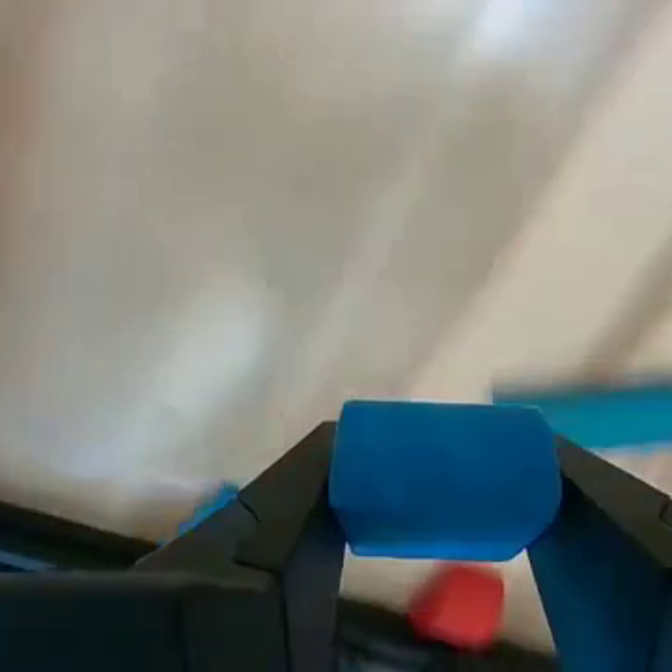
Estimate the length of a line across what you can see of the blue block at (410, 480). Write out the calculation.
Real size ≈ 3.0 cm
Edges: (329, 477), (558, 486)
Size in the image = √((558 - 329)² + (486 - 477)²) = 229 px
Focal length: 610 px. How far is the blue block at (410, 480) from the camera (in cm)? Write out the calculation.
Distance from the camera = focal length × real size / size in the image = 610 × 3.0 / 229 = 8.0 cm
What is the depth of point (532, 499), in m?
0.078
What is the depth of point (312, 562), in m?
0.073
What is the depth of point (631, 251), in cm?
20.6
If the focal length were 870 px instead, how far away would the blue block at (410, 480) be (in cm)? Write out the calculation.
Distance from the camera = focal length × real size / size in the image = 870 × 3.0 / 229 = 11.4 cm
